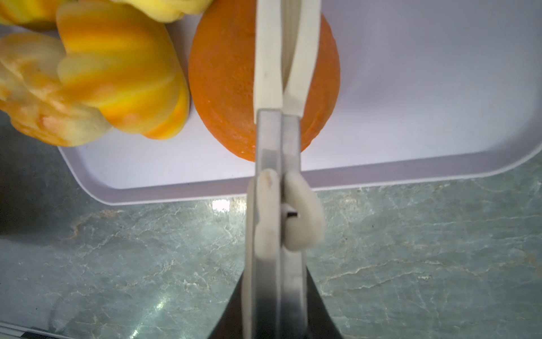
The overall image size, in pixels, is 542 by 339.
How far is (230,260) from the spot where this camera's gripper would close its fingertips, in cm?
14.3

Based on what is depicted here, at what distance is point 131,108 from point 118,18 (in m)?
0.045

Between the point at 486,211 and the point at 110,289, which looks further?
the point at 110,289

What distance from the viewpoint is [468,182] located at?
14.0 centimetres

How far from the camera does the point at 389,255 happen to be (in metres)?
0.175

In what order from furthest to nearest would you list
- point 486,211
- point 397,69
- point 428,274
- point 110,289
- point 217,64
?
point 110,289
point 428,274
point 486,211
point 397,69
point 217,64

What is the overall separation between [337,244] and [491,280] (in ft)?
0.433

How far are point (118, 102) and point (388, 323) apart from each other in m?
0.307

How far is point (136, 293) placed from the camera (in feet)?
0.923

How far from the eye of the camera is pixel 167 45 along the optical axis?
12.1 cm

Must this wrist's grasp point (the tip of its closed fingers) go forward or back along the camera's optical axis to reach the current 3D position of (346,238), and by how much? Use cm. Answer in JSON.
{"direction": "forward", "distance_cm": 8.3}

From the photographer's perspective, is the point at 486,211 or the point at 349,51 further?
the point at 486,211

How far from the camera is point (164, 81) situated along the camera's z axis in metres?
0.122

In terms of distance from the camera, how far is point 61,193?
0.234m

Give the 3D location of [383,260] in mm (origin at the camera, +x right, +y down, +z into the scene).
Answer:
(103, 86, 178)

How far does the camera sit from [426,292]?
0.598 feet

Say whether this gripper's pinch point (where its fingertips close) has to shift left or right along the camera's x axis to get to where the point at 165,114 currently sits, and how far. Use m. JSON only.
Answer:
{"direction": "left", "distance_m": 0.075}

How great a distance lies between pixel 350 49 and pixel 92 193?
27.3 cm

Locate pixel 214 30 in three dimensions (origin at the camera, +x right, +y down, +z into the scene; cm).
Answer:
(-2.8, -5.9, 9.0)

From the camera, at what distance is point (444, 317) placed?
0.189 meters

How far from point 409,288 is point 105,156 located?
327mm

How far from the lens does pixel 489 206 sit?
0.143 m

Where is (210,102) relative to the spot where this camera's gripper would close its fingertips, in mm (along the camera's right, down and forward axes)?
(-31, -79, 2)

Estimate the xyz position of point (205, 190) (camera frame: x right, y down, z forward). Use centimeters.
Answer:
(-6.5, 2.4, 18.0)

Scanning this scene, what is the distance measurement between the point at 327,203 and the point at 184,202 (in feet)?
0.476

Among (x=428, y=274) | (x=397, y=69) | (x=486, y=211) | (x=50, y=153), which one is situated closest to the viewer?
(x=397, y=69)

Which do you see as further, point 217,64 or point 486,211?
point 486,211
